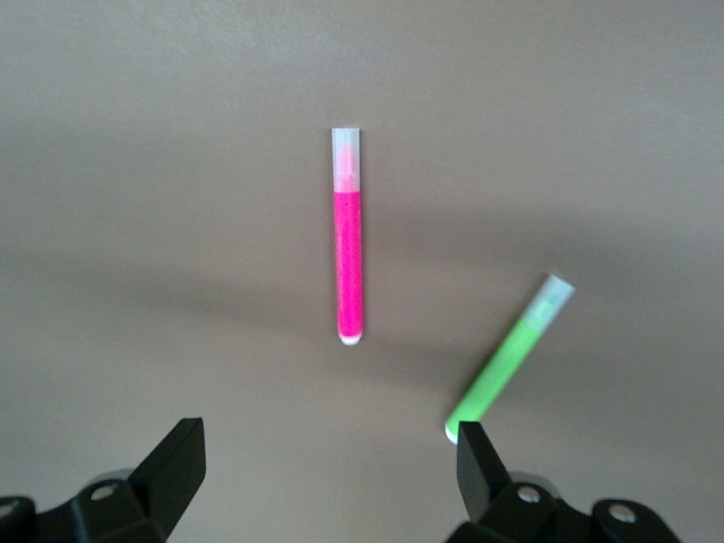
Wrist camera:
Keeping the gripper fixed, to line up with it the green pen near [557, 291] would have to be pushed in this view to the left.
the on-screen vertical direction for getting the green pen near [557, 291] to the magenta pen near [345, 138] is up
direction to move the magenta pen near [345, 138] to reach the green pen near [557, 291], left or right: right
